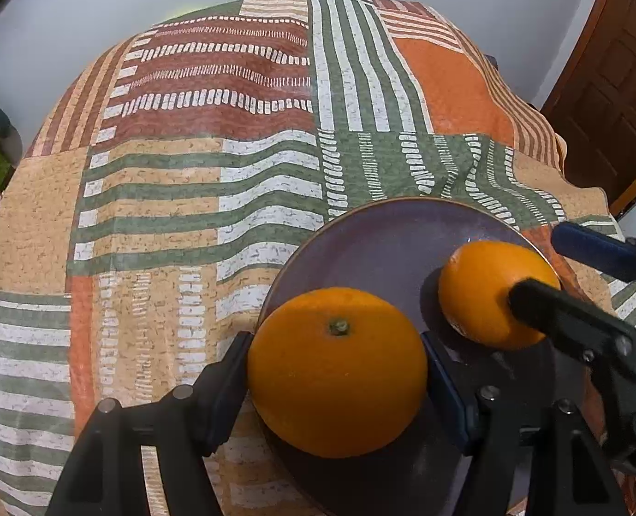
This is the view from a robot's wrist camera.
### What's the range from the camera to the round orange at (x=332, y=375) (cm)? Reply in plain English.
Along the camera's viewing axis, the round orange at (x=332, y=375) is 8.0 centimeters out.

### camera to point (x=388, y=410) distance pls
Report lengths in cm. Reply in plain English.
Measured from the camera, point (x=388, y=410) is 7.9 centimeters away.

### how far is point (x=305, y=335) from point (x=345, y=93) in real life
Report lengths in cm. Reply in plain English.
The segment joining point (x=345, y=93) and point (x=305, y=335) has a length of 22.7 centimeters.

### Distance from camera to the dark purple plate at (x=375, y=241): does it exceed 10 centimeters?
Yes

